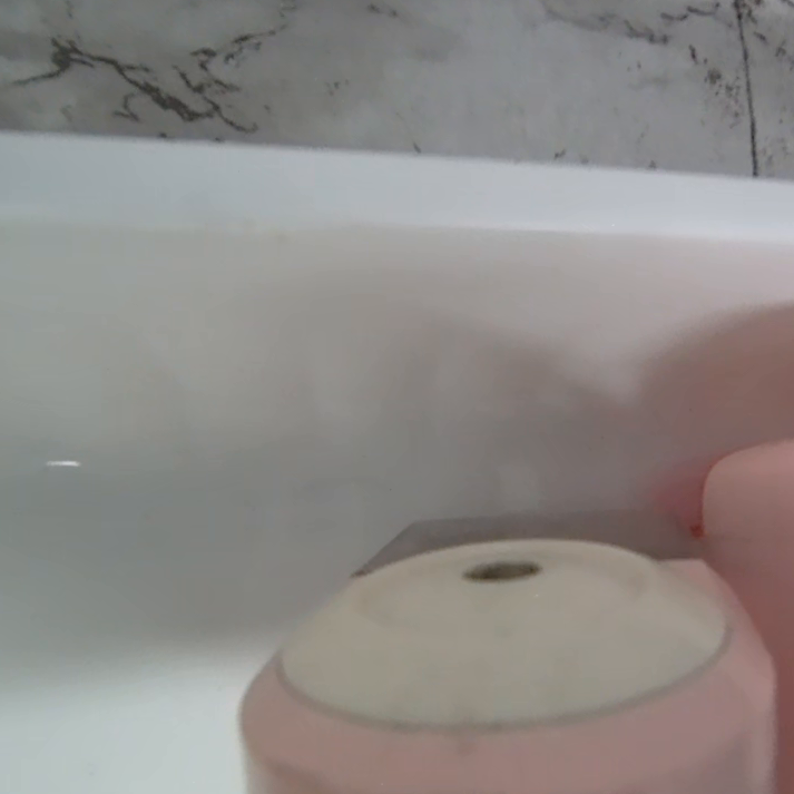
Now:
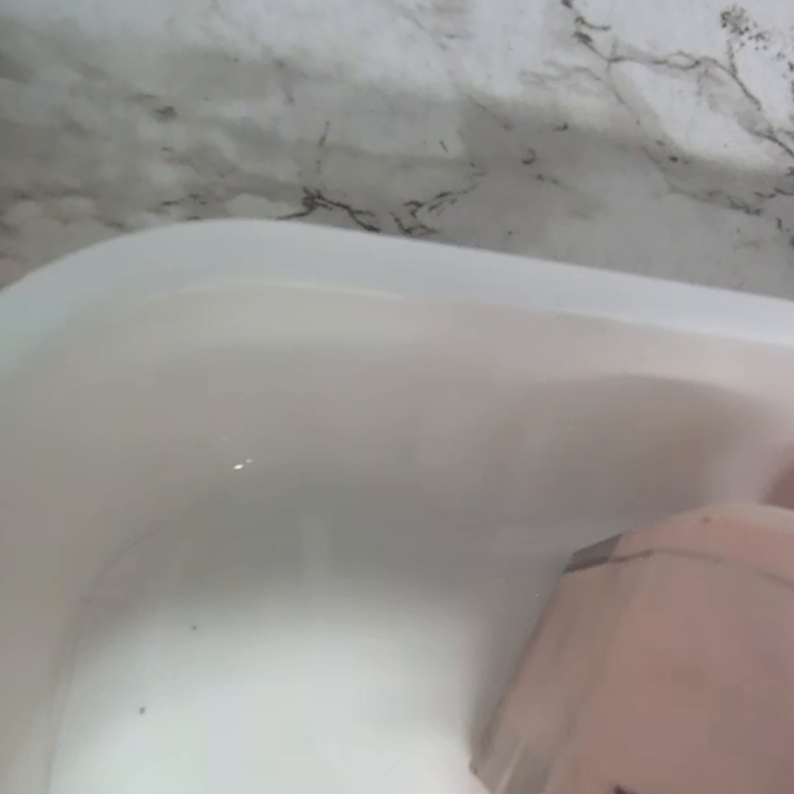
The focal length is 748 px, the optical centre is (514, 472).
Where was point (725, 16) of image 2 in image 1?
out of view
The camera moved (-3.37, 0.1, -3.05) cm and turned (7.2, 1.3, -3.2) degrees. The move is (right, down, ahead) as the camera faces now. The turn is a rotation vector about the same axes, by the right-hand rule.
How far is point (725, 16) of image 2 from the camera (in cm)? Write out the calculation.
Same point in image 1: out of view, so can't triangulate
Estimated depth ≈ 21.2 cm
